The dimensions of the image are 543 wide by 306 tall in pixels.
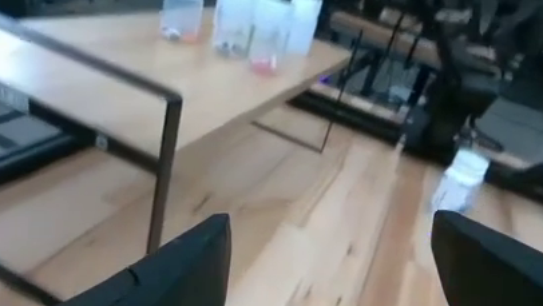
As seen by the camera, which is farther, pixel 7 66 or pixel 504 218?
pixel 504 218

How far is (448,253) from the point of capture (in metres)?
0.095

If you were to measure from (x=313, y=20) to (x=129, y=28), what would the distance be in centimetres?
18.1

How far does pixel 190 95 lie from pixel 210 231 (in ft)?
0.706

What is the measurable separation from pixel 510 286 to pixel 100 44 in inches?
13.28

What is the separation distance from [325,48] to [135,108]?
13.09 inches

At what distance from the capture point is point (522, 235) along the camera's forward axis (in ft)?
1.821

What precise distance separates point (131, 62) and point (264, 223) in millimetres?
206

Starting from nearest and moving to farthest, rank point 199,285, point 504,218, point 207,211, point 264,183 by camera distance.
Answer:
1. point 199,285
2. point 207,211
3. point 264,183
4. point 504,218

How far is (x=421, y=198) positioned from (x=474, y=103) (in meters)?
0.191

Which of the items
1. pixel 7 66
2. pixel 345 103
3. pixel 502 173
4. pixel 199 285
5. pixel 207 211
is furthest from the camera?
pixel 345 103

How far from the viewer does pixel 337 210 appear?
1.632ft

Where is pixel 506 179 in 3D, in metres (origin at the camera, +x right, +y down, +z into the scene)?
(0.375, 0.043, 0.672)

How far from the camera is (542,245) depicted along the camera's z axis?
0.546 m

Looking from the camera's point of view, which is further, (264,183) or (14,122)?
(14,122)

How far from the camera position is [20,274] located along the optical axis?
0.316 m

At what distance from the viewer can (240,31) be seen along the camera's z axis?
386 millimetres

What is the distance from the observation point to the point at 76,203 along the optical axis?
0.399 meters

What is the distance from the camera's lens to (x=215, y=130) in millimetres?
265

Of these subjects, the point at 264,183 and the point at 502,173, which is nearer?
the point at 264,183

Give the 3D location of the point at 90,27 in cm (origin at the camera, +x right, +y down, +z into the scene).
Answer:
(-15.3, -10.6, 37.3)

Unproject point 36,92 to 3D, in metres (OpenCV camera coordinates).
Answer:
(-0.130, -0.033, 0.245)

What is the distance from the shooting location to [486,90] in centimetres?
63.1
